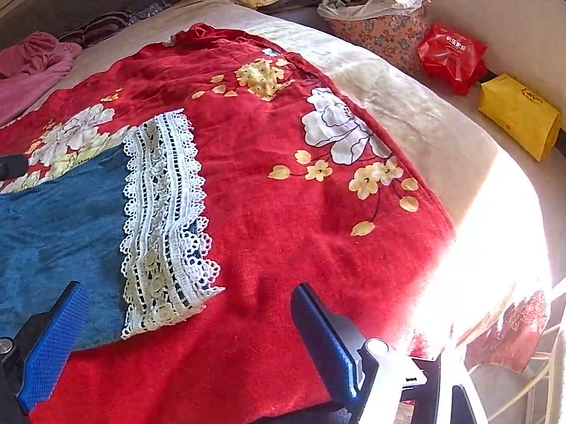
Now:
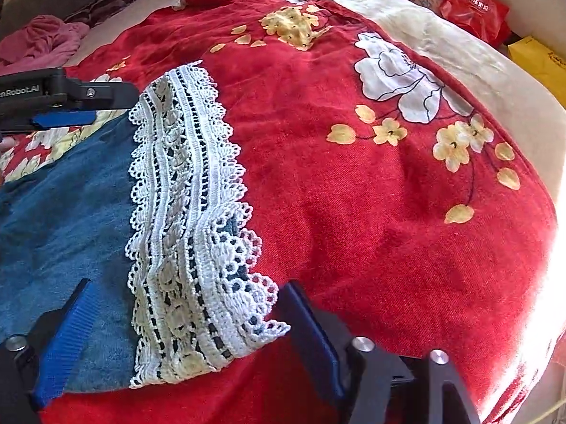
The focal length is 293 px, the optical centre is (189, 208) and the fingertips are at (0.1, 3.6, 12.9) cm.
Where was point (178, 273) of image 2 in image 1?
[158, 257]
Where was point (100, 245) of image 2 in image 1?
[99, 244]
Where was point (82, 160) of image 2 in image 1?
[83, 180]
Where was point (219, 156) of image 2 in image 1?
[189, 184]
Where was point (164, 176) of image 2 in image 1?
[149, 197]
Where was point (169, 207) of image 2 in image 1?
[153, 218]
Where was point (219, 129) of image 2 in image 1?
[191, 165]
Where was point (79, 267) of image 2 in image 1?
[82, 261]
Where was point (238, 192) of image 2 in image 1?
[199, 209]
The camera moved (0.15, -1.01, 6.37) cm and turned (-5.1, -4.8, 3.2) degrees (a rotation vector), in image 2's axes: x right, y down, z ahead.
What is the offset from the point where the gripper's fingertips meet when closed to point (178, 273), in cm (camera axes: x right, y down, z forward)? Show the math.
In image 1: (158, 257)
Lens distortion: small
With the camera's turn undone = (158, 257) rotated by (5.1, 4.8, -3.2) degrees = (185, 231)
Shift in y = 231 − 273 = -42 px
Pixels from centre = 231 − 208 = 23 px
Depth = (focal length × move down − pixels from centre × move ahead) / shift = (293 × (-1.01) − 23 × 6.37) / (-42) = (-295.93 − 146.51) / (-42) = -442.44 / (-42) = 10.5 cm
Right of the camera = (x − centre x) × depth / focal length = (178 − 189) × 10.5 / 293 = -0.4 cm
Down from the camera = (y − centre y) × depth / focal length = (273 − 208) × 10.5 / 293 = 2.3 cm
From the fingertips = (right, down, depth) − fingertips = (-0.4, 2.3, 10.5) − (0.1, 3.6, 12.9) = (-0.5, -1.3, -2.4) cm
If I closed now, would that point be between the fingertips? no
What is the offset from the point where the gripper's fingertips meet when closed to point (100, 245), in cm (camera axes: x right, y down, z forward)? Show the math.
In image 1: (99, 244)
Lens distortion: small
With the camera's turn undone = (99, 244) rotated by (5.1, 4.8, -3.2) degrees = (127, 221)
Shift in x = 127 − 100 = 27 px
Pixels from centre = 127 − 189 = -62 px
Depth = (focal length × move right − pixels from centre × move ahead) / shift = (293 × 0.15 − (-62) × 6.37) / 27 = (43.95 − (-394.94)) / 27 = 438.89 / 27 = 16.3 cm
Right of the camera ≈ -5.1 cm
Down from the camera ≈ 2.1 cm
From the fingertips = (right, down, depth) − fingertips = (-5.1, 2.1, 16.3) − (0.1, 3.6, 12.9) = (-5.2, -1.5, 3.4) cm
If I closed now, would that point be between the fingertips? no
